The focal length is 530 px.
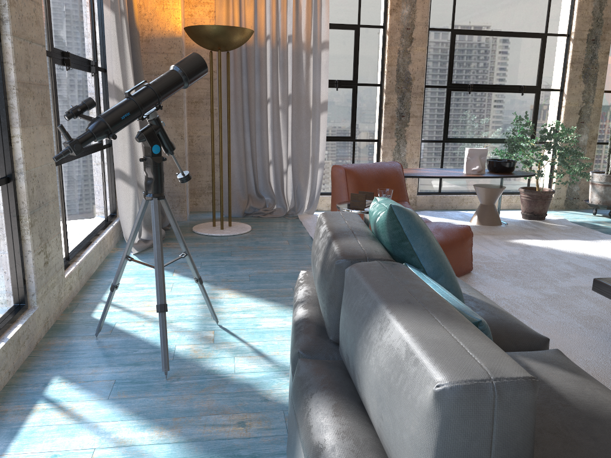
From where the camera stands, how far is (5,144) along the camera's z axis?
7.89 feet

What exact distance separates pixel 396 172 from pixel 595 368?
6.89ft

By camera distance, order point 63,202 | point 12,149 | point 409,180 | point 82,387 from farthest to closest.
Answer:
point 409,180 → point 63,202 → point 12,149 → point 82,387

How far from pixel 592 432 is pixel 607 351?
152cm

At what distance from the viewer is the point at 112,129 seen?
2.20 metres

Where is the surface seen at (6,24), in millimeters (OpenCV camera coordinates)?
(-1312, -898, 2324)

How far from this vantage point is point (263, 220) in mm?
5544

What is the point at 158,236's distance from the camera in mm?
2382

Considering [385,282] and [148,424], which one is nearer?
[385,282]

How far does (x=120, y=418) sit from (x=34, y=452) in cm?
30

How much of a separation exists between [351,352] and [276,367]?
1.04 meters

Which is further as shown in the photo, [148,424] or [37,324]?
[37,324]

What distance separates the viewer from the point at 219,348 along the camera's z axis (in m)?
2.60

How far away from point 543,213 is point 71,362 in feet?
16.6

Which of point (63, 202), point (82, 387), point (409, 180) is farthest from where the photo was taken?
point (409, 180)

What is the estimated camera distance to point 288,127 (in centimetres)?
576

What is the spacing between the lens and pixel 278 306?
316 cm

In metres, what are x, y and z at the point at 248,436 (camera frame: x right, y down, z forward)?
(-0.21, 0.75, 1.91)

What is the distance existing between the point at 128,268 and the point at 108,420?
1.98 meters

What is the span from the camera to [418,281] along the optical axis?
151 centimetres

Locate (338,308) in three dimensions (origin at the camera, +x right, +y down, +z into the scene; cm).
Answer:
(11, 27, 180)

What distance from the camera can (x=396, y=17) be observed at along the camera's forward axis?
5.80 meters
